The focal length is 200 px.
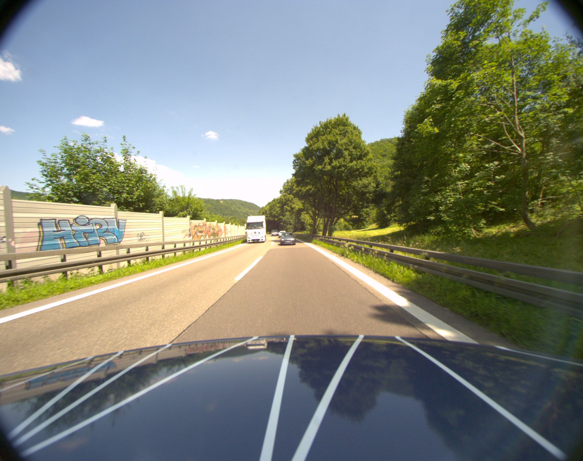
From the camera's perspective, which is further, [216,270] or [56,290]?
[216,270]

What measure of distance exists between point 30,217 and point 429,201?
65.0 ft

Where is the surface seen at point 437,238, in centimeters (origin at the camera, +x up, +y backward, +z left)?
(-48, -1779, -1255)

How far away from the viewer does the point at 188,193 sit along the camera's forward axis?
20.9m

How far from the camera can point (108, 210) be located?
10096 millimetres

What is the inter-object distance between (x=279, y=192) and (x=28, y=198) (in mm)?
52625

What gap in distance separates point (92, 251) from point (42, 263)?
4.98ft

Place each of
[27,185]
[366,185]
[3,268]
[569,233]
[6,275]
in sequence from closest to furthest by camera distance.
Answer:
[3,268] < [6,275] < [569,233] < [27,185] < [366,185]

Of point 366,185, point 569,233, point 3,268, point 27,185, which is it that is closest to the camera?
point 3,268

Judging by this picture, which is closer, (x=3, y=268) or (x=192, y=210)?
(x=3, y=268)

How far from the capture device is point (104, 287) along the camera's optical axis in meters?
7.06

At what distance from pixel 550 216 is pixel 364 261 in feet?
43.5

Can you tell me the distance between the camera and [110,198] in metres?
14.0

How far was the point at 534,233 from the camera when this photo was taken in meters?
11.3

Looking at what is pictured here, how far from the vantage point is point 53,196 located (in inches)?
433

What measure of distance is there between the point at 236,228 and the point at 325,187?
60.0ft

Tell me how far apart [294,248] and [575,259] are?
15241 millimetres

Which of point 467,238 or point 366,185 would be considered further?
point 366,185

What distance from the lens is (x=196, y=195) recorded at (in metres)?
22.0

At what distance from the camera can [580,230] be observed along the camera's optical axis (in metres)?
9.04

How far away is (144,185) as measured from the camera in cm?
1420

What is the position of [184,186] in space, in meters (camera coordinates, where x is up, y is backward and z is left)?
(4.95, -21.98, 11.57)

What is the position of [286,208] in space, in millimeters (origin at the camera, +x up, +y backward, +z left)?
(6996, -58010, 1724)
